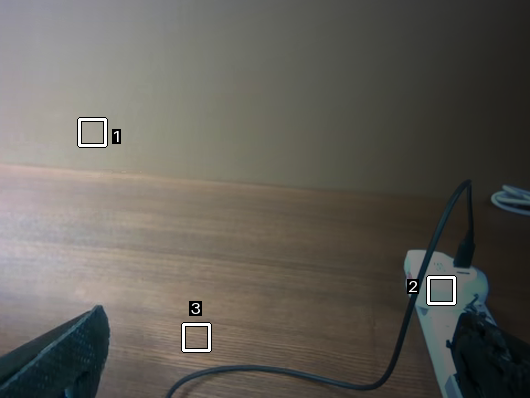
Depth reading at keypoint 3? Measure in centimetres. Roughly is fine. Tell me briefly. Measured from the camera, keypoint 3 is 33 centimeters away.
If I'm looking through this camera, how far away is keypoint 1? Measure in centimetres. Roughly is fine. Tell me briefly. The z-distance from the camera to keypoint 1 is 65 centimeters.
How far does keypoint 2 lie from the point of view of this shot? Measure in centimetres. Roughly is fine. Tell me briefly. The camera is separated from keypoint 2 by 32 centimeters.
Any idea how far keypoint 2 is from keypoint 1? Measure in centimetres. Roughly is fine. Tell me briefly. The distance separating keypoint 2 and keypoint 1 is roughly 61 centimeters.
